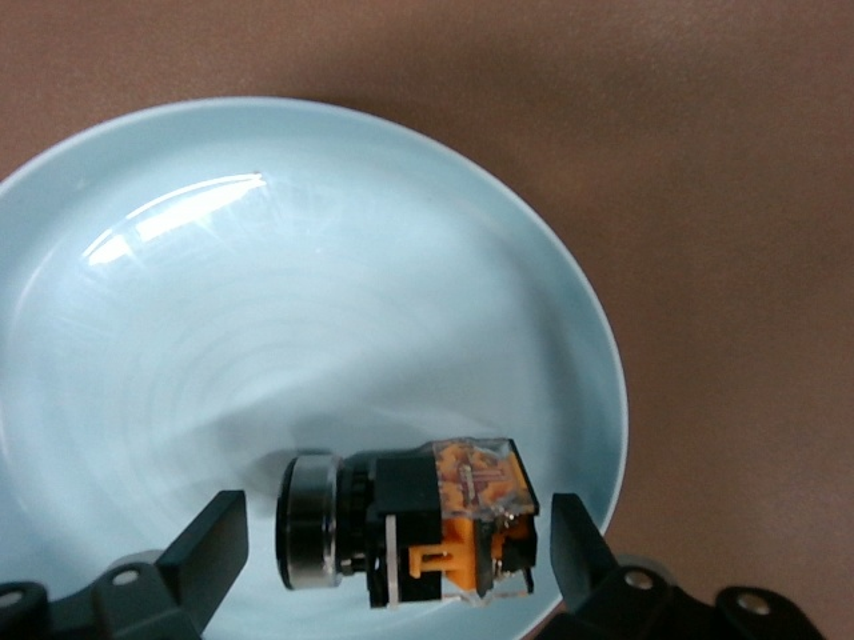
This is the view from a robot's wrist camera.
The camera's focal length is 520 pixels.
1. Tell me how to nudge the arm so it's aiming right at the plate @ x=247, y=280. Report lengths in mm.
38 millimeters left, 76 millimeters up
